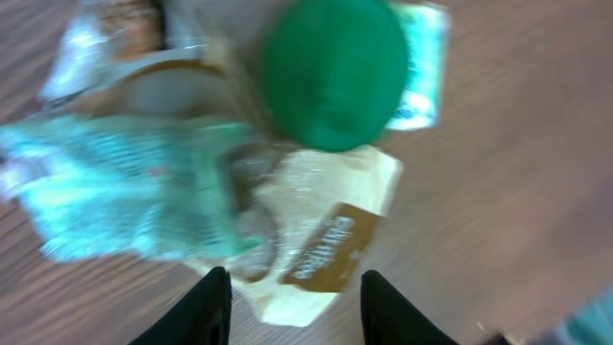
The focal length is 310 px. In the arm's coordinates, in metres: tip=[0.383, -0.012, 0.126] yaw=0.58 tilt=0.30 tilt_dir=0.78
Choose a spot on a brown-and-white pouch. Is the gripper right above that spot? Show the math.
Brown-and-white pouch: pixel (329, 239)
Where the gripper would land: (260, 182)
Gap right in the image ≈ 0.044 m
Gap up in the image ≈ -0.047 m
Image right, in the arm's axes = (cos(yaw), sin(yaw)) = (cos(0.58), sin(0.58)) = (0.836, 0.548)
Image up, in the arm's axes = (-sin(yaw), cos(yaw)) = (-0.548, 0.836)
Move = gap right × image right + gap up × image up = 0.044 × (0.836, 0.548) + (-0.047) × (-0.548, 0.836) = (0.063, -0.015) m
New position = tip + move = (0.383, -0.012) + (0.063, -0.015) = (0.446, -0.027) m
Length of the move = √(0.063² + (-0.015)²) = 0.065 m
Lined up (within 0.02 m)? 0.065 ≥ 0.02, so no
